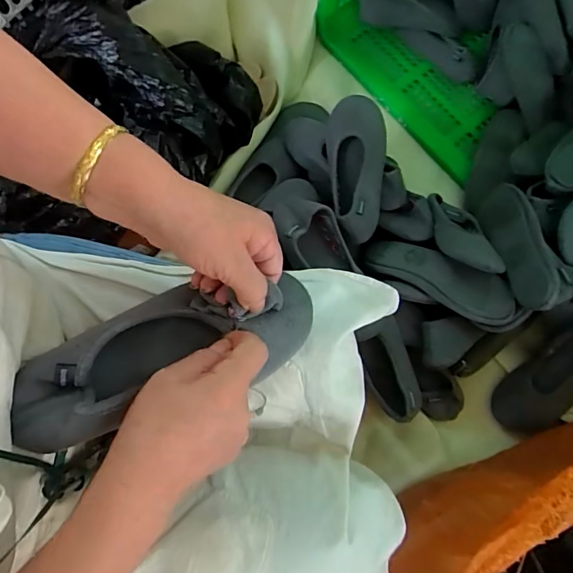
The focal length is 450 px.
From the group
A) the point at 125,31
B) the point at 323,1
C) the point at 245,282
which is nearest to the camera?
the point at 245,282

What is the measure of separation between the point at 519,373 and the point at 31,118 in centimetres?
80.1

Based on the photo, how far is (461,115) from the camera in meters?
0.93

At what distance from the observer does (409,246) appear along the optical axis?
2.445 ft

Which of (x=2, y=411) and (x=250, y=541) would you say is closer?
(x=2, y=411)

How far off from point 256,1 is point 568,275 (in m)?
0.78

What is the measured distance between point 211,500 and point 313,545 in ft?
0.28

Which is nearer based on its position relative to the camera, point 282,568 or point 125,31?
point 282,568

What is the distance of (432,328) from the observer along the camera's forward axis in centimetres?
70.9

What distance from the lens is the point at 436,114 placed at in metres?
0.91

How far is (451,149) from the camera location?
35.32 inches

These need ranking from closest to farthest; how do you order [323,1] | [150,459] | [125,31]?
[150,459]
[125,31]
[323,1]

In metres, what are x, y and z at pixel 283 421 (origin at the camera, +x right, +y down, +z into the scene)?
(-0.003, 0.126, 0.418)

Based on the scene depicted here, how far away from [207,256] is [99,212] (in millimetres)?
82

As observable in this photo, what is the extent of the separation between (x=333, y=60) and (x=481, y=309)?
0.61 metres

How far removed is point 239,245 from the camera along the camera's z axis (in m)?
0.31

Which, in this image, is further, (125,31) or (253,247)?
(125,31)

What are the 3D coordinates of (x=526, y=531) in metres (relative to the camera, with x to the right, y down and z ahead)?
(0.266, 0.271, 0.497)

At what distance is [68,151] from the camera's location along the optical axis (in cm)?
28.0

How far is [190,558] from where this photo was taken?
339 millimetres

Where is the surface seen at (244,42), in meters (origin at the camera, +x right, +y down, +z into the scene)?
(-0.087, -0.505, 0.928)

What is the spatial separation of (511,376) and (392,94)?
0.60 meters

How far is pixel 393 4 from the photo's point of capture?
88.6 centimetres
